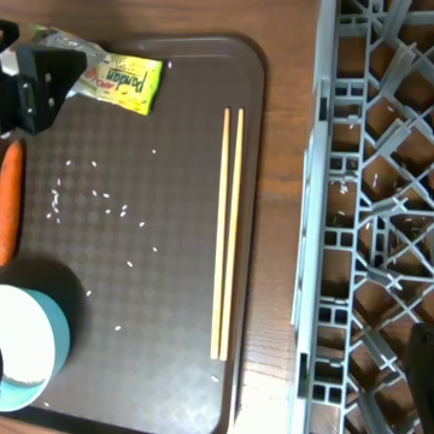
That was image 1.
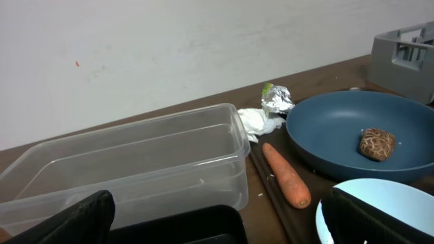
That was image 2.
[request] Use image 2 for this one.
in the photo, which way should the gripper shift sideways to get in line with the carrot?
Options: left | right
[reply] right
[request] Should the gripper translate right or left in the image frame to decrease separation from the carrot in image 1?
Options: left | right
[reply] left
